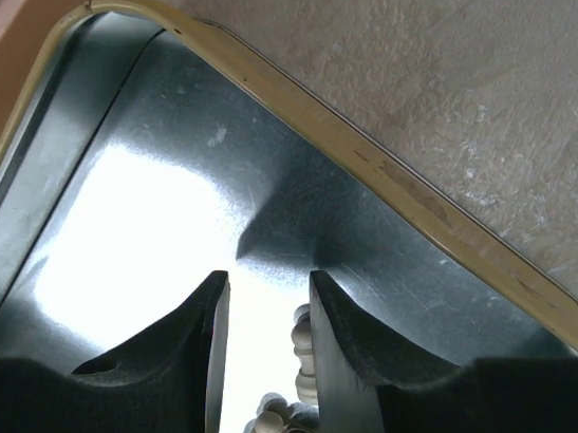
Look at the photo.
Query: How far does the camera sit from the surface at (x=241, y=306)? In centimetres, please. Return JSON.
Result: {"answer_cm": 17.0}
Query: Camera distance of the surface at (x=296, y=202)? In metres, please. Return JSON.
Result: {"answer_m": 0.155}
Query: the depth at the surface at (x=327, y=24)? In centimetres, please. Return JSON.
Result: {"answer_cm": 14.0}
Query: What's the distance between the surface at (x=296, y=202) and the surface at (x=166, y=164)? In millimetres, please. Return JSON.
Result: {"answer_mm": 46}
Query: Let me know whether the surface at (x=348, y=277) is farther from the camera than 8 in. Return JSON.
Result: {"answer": false}
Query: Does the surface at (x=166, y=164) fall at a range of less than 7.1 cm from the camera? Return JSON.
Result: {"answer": false}
